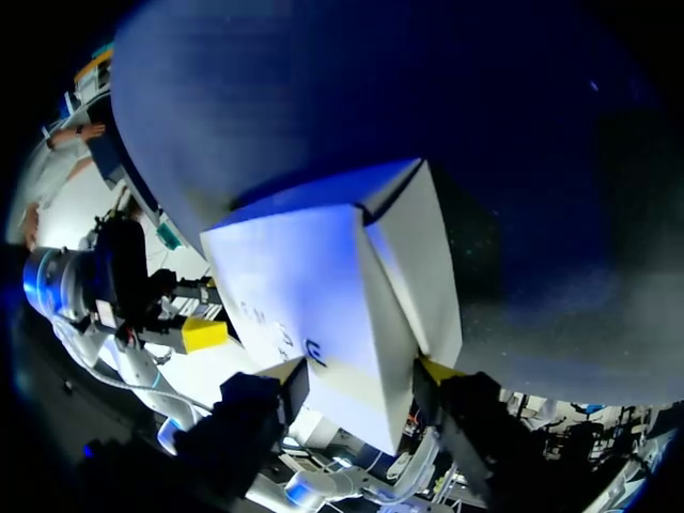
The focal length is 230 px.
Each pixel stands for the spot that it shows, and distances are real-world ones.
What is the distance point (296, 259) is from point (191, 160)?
18.4 centimetres

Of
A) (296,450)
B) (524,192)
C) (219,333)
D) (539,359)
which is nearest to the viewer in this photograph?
(524,192)

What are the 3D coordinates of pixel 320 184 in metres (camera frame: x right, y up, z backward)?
(-0.016, 0.038, -0.089)

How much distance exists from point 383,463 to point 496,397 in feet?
3.77

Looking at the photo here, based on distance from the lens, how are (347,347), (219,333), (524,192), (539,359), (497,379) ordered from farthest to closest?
(497,379) > (219,333) > (539,359) > (347,347) > (524,192)

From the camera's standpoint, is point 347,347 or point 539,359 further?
point 539,359

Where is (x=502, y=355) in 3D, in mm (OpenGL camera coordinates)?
(109, -61, -134)

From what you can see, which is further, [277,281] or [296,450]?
[296,450]

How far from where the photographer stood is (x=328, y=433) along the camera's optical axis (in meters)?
4.07

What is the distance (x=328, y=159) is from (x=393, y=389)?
0.10 m

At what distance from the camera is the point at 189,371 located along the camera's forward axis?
2.31 m

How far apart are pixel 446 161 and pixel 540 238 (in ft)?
0.15

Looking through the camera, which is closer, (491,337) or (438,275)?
(438,275)

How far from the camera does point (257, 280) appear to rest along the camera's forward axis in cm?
11.1

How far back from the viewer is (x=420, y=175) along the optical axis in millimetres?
67

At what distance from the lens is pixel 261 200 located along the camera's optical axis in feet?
0.43

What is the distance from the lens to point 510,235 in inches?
2.75

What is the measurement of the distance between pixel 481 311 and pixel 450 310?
0.077 feet

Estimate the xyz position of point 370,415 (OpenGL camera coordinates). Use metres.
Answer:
(0.007, -0.075, -0.102)

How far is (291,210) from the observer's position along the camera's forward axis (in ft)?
0.24

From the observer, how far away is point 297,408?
8.8cm

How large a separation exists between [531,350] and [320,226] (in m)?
0.15

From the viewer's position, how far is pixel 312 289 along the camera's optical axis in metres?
0.08
